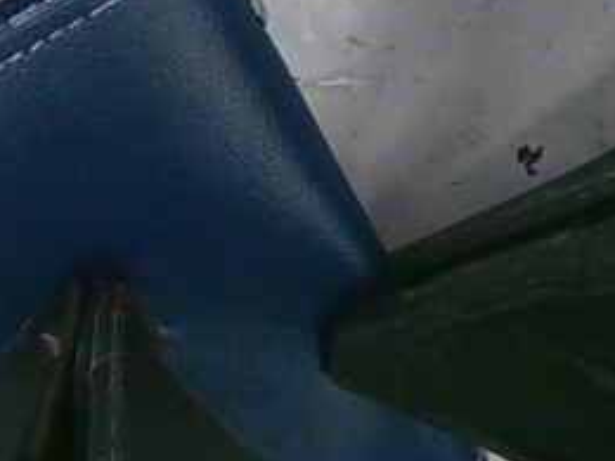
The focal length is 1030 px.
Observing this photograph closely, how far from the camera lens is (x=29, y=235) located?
5.50 inches

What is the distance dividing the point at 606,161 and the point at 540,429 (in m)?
0.037

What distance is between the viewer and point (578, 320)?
0.131 meters

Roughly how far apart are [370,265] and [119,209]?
0.126 ft

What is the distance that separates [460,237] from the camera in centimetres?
15.5

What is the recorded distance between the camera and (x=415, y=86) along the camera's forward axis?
0.166 m

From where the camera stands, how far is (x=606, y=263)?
122 mm

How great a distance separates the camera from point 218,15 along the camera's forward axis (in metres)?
0.133

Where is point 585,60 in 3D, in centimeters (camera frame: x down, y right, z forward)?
(-2.7, 4.3, 17.0)

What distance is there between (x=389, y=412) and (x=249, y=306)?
0.033 m

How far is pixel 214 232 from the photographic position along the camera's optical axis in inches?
5.71

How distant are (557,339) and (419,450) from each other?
4.9 cm

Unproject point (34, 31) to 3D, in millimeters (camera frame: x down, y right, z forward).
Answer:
(-26, -35, 128)

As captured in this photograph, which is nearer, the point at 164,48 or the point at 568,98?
the point at 164,48

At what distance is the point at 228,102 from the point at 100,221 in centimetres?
2.4

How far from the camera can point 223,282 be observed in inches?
5.85

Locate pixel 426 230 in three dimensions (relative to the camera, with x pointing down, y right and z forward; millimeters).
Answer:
(0, 19, 178)

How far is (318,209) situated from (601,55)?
5.5 centimetres

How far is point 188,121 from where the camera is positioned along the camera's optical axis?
13.7 centimetres
